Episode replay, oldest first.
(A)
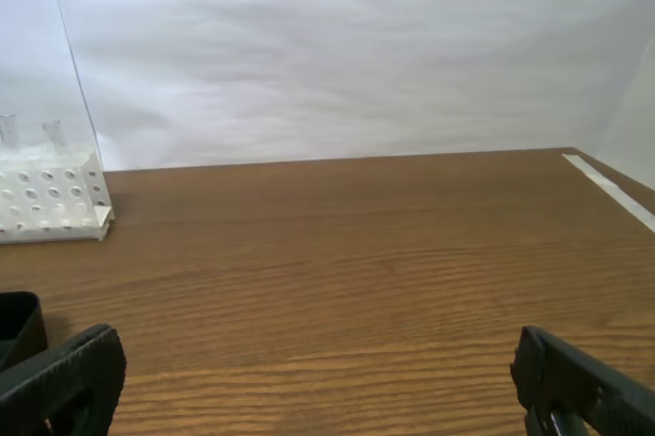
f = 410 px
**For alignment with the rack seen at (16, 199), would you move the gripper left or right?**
Left

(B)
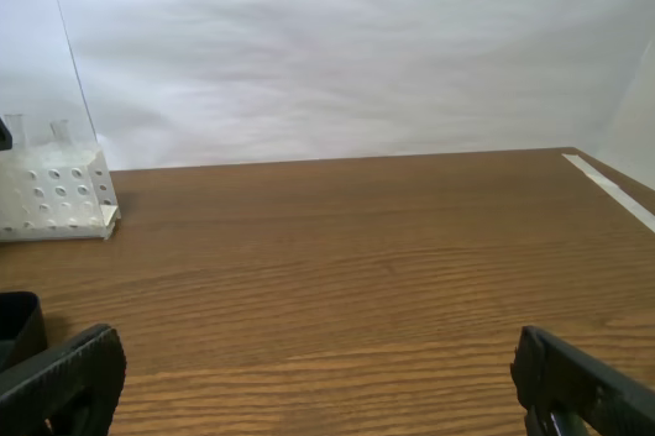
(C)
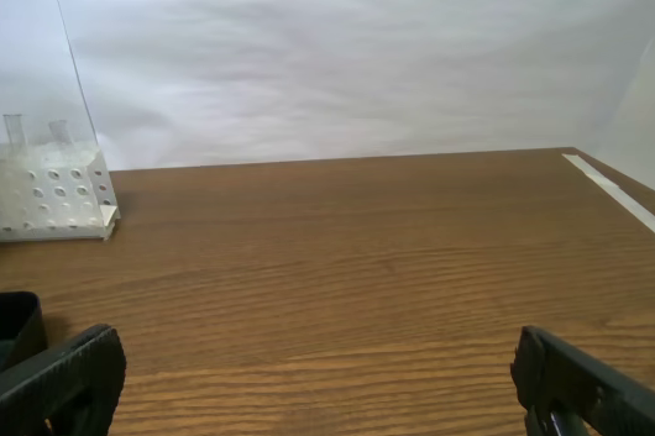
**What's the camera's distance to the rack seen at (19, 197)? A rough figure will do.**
410 mm

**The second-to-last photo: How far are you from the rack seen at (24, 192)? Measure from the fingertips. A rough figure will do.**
438 mm

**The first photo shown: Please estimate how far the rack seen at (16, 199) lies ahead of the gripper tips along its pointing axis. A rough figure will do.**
270 mm

